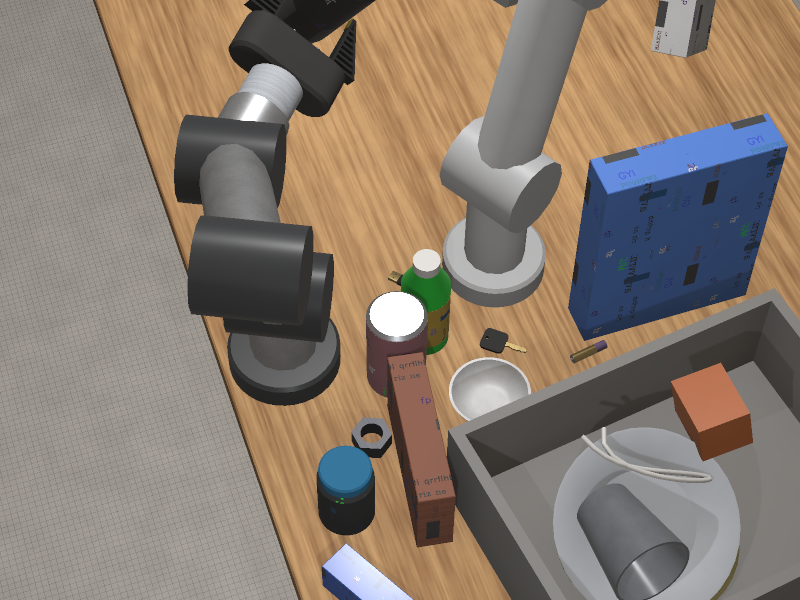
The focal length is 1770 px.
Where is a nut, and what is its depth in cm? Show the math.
Pixel: (375, 428)
Edges: (358, 424), (387, 447)
Size in the image = sqrt((387 - 358)**2 + (447 - 424)**2) = 37 px
Real size ~ 4.2 cm
Distance from the camera = focal length * real size / size in the image = 1770 * 4.2 / 37 = 200.9 cm
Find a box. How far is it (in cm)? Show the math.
Pixel: (673, 225)
Edges: (576, 253), (771, 201)
Size in the image = sqrt((771 - 576)**2 + (253 - 201)**2) = 202 px
Real size ~ 21.7 cm
Distance from the camera = focal length * real size / size in the image = 1770 * 21.7 / 202 = 190.1 cm
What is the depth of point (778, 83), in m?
2.252
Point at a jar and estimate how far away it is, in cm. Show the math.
Pixel: (346, 490)
Edges: (317, 491), (374, 491)
Size in the image = 374 - 317 = 57 px
Real size ~ 5.9 cm
Distance from the camera = focal length * real size / size in the image = 1770 * 5.9 / 57 = 183.2 cm
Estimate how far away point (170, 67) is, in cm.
226.0
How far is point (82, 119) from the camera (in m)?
3.113
